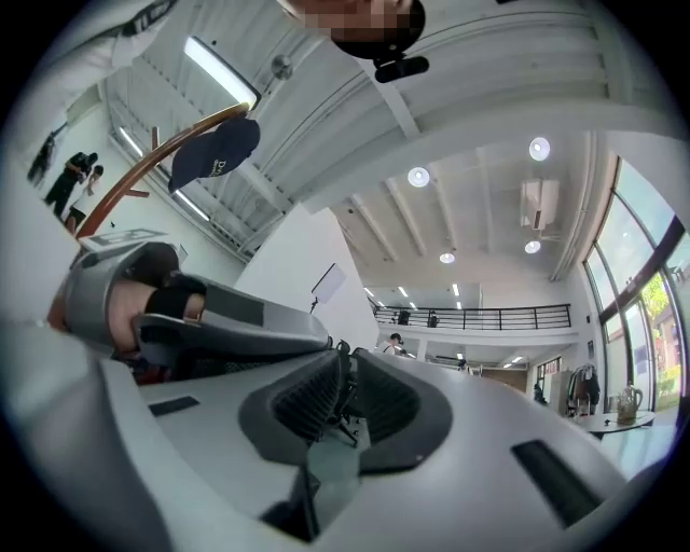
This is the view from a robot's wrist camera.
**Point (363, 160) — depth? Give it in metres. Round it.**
Point (363, 160) sits about 1.31 metres away.

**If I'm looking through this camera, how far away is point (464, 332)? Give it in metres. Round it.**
The depth is 4.39 metres.

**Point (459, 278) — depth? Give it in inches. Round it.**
Estimated at 220 inches.

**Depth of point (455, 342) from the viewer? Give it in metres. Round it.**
Roughly 4.48 metres.

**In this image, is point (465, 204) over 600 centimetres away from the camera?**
no

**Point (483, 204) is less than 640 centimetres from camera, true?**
yes

